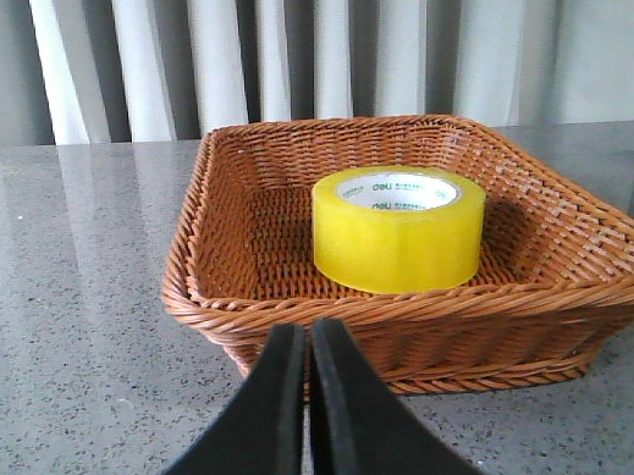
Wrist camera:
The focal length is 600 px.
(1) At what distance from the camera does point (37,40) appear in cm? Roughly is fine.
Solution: 73
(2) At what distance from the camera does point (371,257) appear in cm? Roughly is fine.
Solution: 35
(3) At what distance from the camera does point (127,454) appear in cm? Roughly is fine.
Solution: 26
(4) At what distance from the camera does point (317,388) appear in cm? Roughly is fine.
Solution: 10
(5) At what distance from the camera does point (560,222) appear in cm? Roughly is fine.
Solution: 36
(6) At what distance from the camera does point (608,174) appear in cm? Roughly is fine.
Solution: 60
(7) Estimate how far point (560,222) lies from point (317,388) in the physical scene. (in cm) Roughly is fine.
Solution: 30
